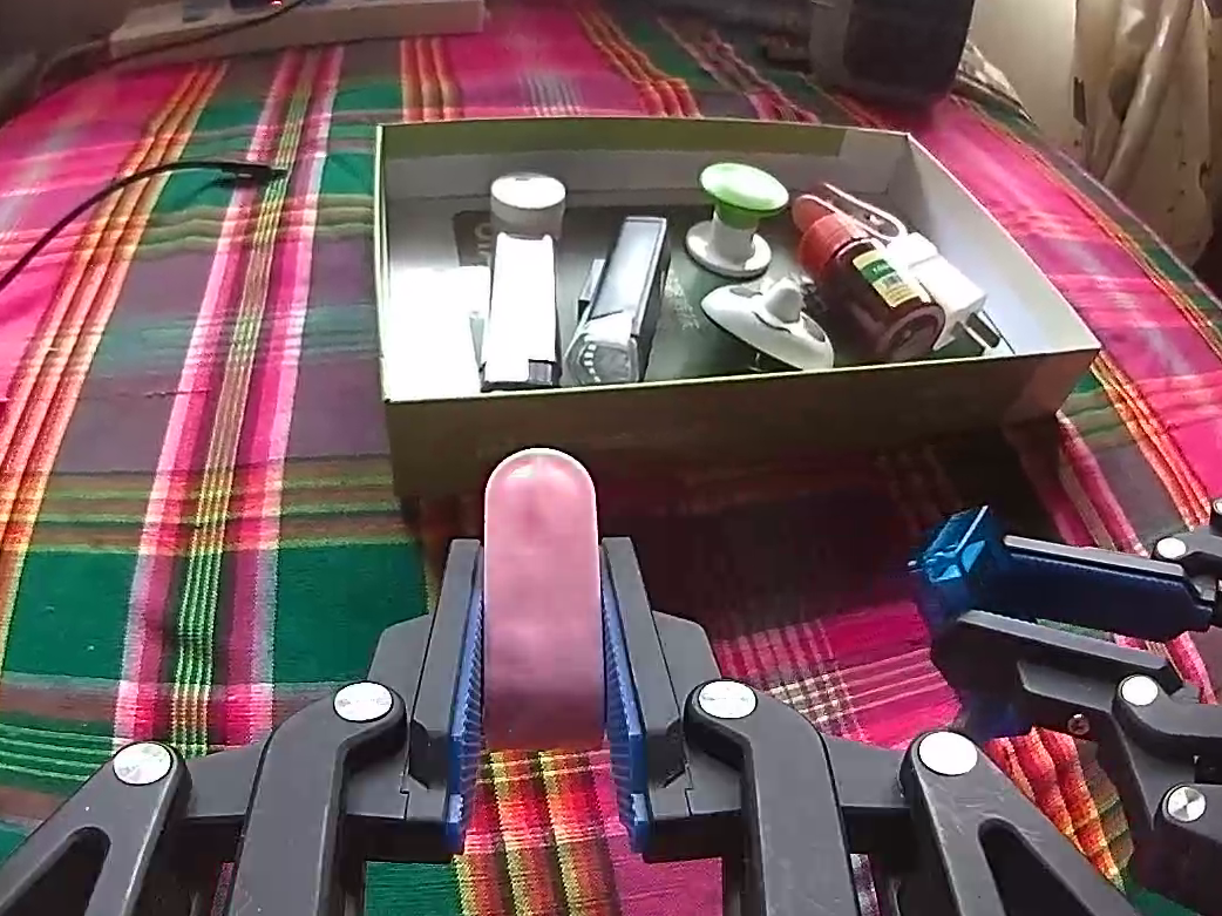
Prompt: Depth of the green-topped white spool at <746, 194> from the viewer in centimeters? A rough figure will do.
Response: 25 centimetres

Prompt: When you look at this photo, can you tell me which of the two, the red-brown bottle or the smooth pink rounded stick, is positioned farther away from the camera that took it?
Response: The red-brown bottle

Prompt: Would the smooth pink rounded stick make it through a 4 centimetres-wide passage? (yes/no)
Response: Yes

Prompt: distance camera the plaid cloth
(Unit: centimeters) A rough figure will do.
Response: 17 centimetres

